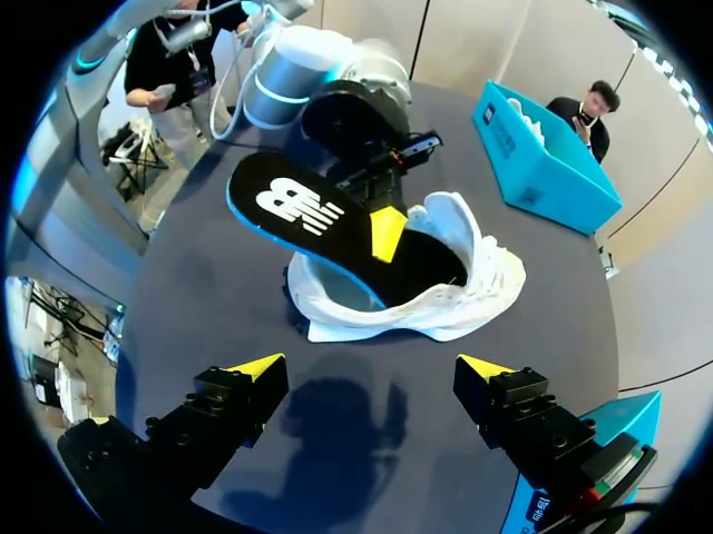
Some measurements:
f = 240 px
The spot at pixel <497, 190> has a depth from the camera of 399 millimetres.
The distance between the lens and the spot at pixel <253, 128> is 415 millimetres.
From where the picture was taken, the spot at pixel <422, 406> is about 235 millimetres away.
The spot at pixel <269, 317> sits 259 millimetres from the camera.
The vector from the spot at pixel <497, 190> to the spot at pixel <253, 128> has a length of 552 millimetres.
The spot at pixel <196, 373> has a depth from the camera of 215 millimetres.
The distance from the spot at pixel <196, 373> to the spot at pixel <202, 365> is 15 millimetres.
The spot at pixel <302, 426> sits 212 millimetres from the camera.
